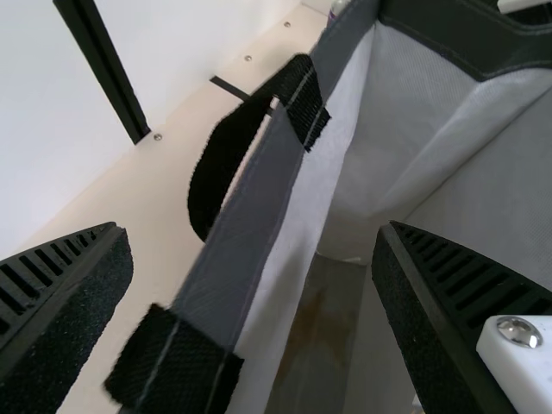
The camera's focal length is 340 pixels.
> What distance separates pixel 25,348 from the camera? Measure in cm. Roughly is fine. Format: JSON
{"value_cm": 7}
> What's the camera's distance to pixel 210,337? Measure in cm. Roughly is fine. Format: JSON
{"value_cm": 10}
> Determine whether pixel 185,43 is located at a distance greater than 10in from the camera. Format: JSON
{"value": true}
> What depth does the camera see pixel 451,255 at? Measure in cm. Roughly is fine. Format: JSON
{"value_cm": 9}
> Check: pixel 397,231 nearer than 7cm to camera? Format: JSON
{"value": false}
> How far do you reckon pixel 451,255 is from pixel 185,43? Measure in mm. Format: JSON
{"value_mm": 565}
